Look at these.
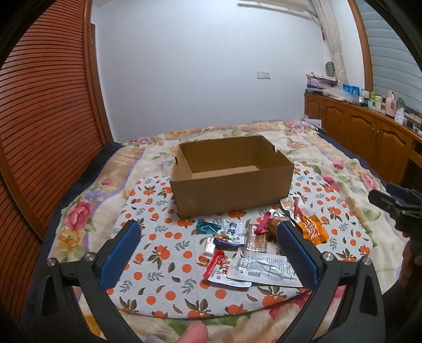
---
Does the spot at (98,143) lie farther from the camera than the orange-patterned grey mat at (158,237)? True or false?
true
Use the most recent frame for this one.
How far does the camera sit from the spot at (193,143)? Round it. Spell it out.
fifty-six centimetres
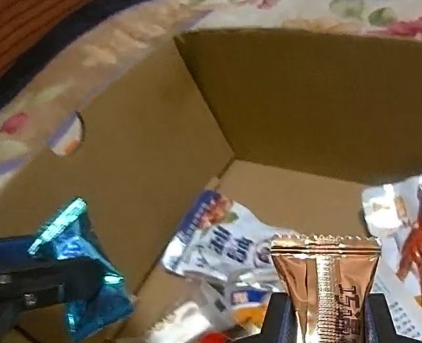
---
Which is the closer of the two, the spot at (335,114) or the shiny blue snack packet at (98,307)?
the shiny blue snack packet at (98,307)
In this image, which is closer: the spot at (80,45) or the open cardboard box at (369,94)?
the open cardboard box at (369,94)
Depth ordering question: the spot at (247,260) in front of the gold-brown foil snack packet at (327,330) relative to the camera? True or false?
false
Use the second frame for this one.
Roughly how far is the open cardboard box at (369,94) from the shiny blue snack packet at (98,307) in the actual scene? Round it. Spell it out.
twenty centimetres
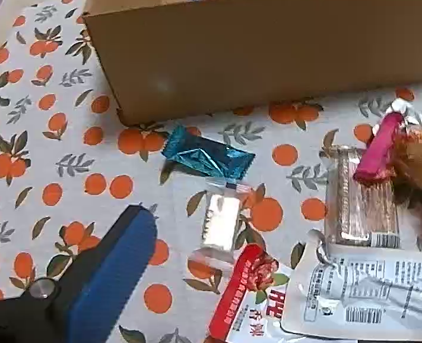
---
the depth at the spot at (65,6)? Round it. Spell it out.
forty-four centimetres
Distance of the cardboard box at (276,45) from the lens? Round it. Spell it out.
twenty-five centimetres
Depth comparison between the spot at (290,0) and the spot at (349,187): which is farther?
the spot at (349,187)
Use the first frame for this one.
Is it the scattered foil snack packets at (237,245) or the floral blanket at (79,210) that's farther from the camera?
the floral blanket
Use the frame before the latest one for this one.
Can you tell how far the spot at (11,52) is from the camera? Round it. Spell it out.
seventy-two centimetres
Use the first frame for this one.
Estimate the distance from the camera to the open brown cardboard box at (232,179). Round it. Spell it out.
thirty-seven centimetres
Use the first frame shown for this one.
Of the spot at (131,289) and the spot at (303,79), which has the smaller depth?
the spot at (131,289)
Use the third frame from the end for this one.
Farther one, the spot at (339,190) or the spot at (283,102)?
the spot at (283,102)
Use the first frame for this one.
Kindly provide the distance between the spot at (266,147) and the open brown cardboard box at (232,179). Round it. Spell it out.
twenty-four centimetres
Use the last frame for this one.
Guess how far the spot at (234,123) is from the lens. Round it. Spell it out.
thirty-two centimetres
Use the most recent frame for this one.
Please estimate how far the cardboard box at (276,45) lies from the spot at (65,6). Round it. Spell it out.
thirty-four centimetres
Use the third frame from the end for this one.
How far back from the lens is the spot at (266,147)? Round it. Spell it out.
fifty-three centimetres
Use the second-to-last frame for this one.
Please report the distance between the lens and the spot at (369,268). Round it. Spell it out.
twelve centimetres
